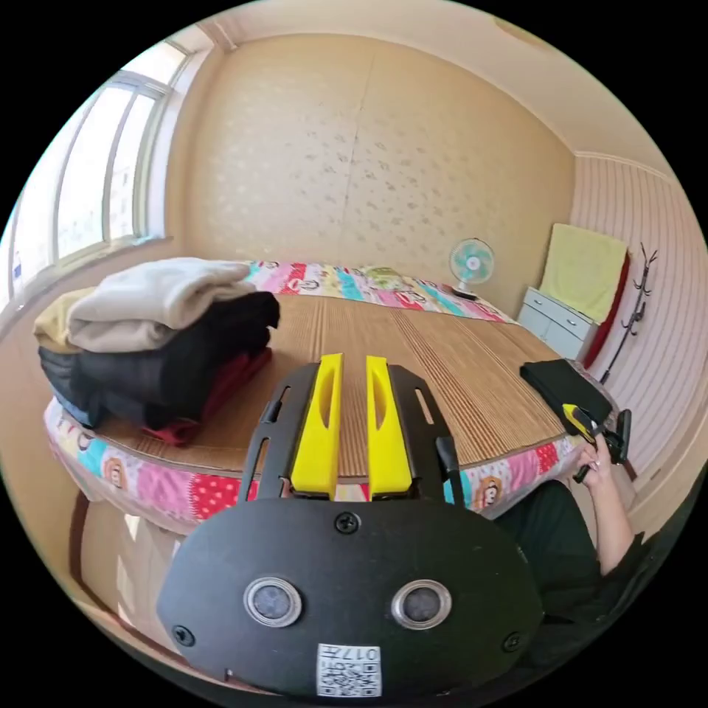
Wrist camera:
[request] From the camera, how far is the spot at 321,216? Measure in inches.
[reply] That's 62.2 in.
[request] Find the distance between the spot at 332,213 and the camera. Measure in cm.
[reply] Somewhere near 157.7 cm.
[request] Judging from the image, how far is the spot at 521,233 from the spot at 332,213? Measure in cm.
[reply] About 221.5 cm.
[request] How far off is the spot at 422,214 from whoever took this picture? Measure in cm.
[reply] Roughly 163.9 cm from the viewpoint.
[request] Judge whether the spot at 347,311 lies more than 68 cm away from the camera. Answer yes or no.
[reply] Yes.
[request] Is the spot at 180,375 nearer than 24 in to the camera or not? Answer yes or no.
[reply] Yes.
